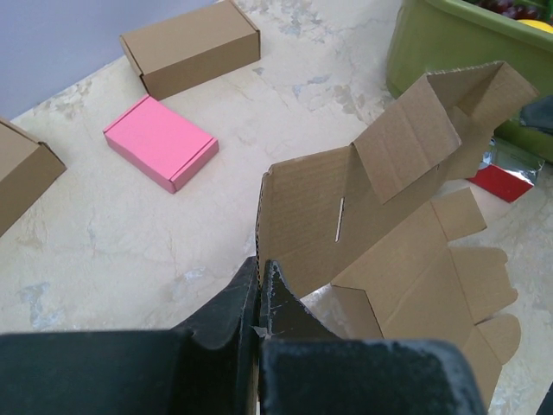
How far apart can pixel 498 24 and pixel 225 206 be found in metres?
0.349

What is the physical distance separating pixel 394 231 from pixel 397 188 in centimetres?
13.0

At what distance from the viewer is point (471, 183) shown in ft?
1.431

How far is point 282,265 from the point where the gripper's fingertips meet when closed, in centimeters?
2.3

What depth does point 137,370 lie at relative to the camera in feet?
0.102

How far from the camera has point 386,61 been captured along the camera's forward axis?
534 millimetres

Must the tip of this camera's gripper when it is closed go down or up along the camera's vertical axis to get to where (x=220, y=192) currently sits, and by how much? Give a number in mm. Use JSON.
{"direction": "up", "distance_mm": 47}

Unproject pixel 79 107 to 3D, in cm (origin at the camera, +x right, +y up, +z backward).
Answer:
(-29.2, 14.8, -48.1)

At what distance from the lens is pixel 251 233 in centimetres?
40.0

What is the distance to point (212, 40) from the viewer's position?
0.476m

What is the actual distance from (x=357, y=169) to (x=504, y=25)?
28.2cm

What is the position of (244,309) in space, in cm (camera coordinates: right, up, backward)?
(-1.0, -2.6, -8.9)

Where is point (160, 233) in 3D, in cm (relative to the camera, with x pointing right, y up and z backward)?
(-14.4, -2.8, -39.7)

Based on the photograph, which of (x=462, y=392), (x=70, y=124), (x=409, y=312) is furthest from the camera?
(x=70, y=124)

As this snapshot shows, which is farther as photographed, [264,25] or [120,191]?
[264,25]

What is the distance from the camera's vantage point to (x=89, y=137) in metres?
0.458

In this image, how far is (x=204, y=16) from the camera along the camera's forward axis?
497 millimetres

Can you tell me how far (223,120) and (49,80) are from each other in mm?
258

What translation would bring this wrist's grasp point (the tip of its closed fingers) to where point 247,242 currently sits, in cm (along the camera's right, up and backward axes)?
(-3.2, -1.3, -24.7)

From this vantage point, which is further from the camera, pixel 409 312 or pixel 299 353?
pixel 409 312

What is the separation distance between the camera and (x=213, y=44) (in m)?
0.471

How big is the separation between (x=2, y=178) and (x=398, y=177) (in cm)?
42.3

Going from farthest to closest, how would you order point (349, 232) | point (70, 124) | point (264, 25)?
point (264, 25), point (70, 124), point (349, 232)

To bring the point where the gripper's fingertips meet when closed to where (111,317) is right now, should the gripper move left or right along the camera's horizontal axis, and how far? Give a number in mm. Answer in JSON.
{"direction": "left", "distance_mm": 172}

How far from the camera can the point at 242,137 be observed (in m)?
0.463

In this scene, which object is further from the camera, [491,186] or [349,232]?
[491,186]

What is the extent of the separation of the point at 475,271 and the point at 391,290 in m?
0.135
